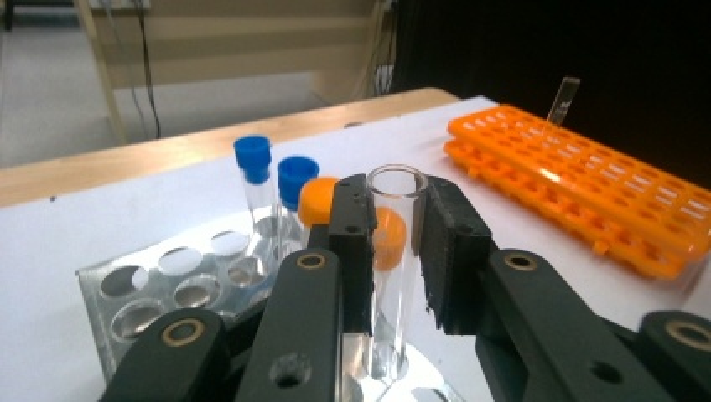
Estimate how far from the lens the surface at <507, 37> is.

Roughly 117.6 centimeters.

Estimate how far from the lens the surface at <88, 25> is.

Roughly 117.2 centimeters.

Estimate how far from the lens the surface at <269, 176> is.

Roughly 17.4 centimeters.

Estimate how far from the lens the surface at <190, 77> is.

Roughly 143.0 centimeters.

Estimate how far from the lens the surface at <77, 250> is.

Roughly 25.9 centimeters.

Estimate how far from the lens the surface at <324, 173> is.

Roughly 37.7 centimeters.

